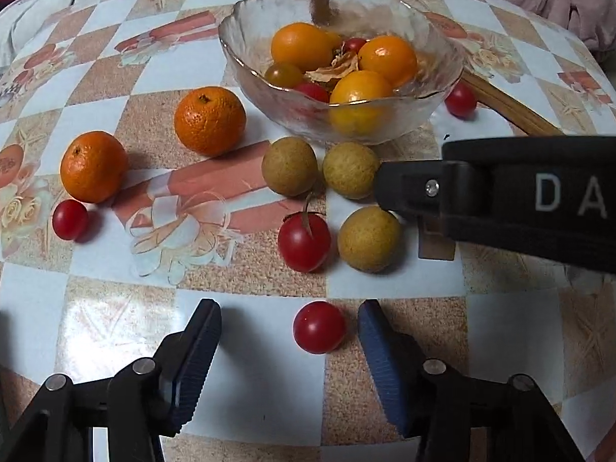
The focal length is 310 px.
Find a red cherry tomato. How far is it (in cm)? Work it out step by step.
Pixel: (319, 325)
Endpoints: (295, 339), (342, 316)
Span in pixels = √((342 − 295)² + (339 − 316)²) = 52 px
True span ≈ 1.9 cm
Distance from the camera = focal length × true span ÷ span in pixels = 310 × 1.9 ÷ 52 = 11.3 cm
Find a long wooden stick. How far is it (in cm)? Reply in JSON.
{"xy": [517, 112], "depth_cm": 16.3}
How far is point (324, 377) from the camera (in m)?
0.11
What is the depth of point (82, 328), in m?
0.12
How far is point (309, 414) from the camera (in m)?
0.11
